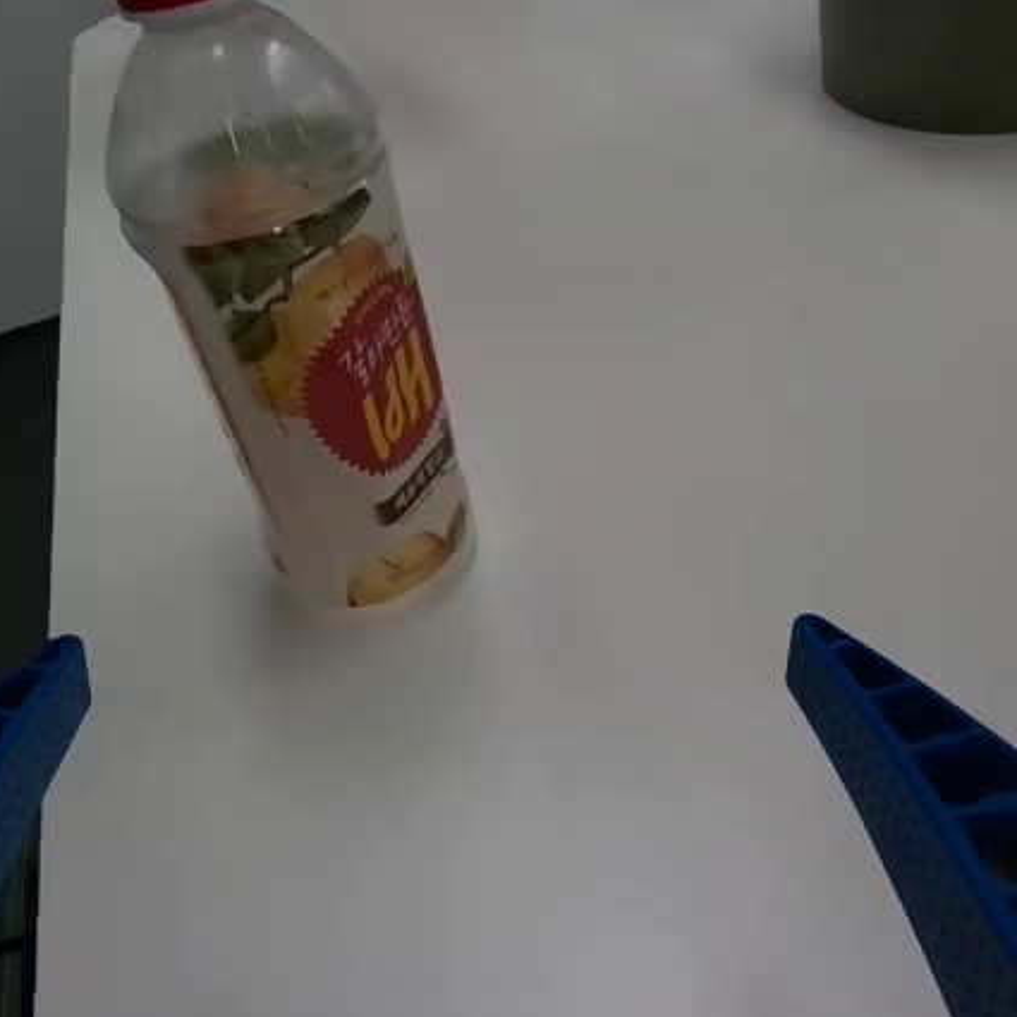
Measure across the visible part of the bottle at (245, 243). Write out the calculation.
Actual span ≈ 5.8 cm
Endpoints: (156, 273), (393, 195)
Apparent span = √((393 - 156)² + (273 - 195)²) = 250 px
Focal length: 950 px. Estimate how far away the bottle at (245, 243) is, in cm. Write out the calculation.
Distance = focal length · actual span / apparent span = 950 · 5.8 / 250 = 22.0 cm
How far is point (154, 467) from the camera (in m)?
0.363
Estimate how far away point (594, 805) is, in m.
0.230
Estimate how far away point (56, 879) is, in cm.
24.0
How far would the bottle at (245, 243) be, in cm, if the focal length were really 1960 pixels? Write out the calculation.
Distance = focal length · actual span / apparent span = 1960 · 5.8 / 250 = 45.5 cm
